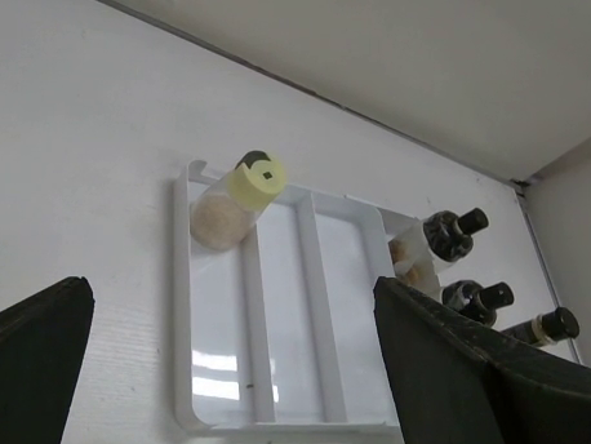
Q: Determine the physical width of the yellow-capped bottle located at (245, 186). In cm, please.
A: 5.1 cm
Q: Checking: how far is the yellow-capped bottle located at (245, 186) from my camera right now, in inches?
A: 17.6 in
